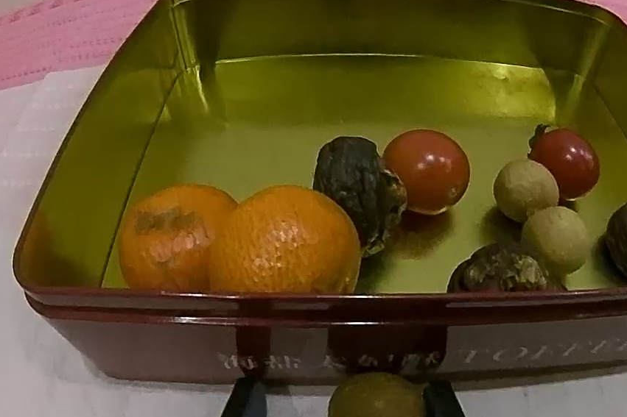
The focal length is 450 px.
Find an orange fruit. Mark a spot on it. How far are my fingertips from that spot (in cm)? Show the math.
Where the fingertips would meet: at (338, 388), depth ≈ 13.1 cm
Orange fruit: at (287, 240), depth ≈ 9.7 cm
Ahead = object depth - fingertip depth = 9.7 - 13.1 = -3.4 cm
Right of the fingertips ≈ -1.1 cm
Down from the fingertips ≈ -4.1 cm
Total distance = sqrt(ahead^2 + right^2 + down^2) = sqrt((-3.4)^2 + (-1.1)^2 + (-4.1)^2) = 5.4 cm
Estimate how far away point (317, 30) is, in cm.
20.9
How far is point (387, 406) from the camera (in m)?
0.105
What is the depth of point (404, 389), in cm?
10.8
